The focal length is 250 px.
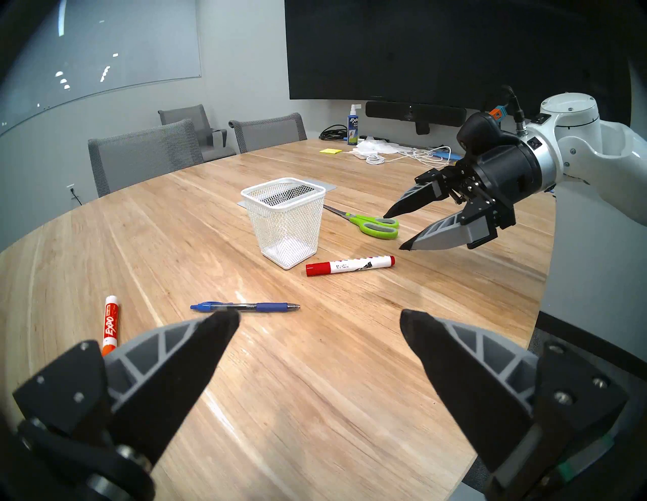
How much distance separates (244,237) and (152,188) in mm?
509

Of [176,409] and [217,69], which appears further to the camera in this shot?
[217,69]

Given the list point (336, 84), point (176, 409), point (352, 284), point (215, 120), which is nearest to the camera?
point (176, 409)

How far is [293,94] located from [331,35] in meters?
0.411

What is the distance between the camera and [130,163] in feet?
2.937

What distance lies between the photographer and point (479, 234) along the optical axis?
23.5 cm

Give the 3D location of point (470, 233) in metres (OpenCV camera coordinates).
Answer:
(0.148, -0.015, 0.235)

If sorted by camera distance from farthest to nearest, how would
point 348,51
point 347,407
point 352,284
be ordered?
point 348,51, point 352,284, point 347,407

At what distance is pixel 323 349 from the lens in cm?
26.1

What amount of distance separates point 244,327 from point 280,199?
0.213 metres

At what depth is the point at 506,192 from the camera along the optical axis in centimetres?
24.1

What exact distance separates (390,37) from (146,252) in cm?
121.8

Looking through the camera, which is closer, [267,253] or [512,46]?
[267,253]

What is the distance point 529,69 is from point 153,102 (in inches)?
106.46

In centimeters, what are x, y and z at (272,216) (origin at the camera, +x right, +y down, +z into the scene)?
(-6.3, -4.1, 31.0)

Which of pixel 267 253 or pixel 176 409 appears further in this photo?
pixel 267 253

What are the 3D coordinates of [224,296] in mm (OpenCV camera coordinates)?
(-133, 66, 327)

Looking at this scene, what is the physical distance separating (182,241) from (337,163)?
0.641 m

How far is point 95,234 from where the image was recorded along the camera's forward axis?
0.484 m

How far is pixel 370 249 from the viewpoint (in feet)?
1.381

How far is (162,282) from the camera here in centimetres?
35.1

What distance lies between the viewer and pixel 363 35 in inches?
39.06

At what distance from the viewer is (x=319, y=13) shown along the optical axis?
105.8 centimetres
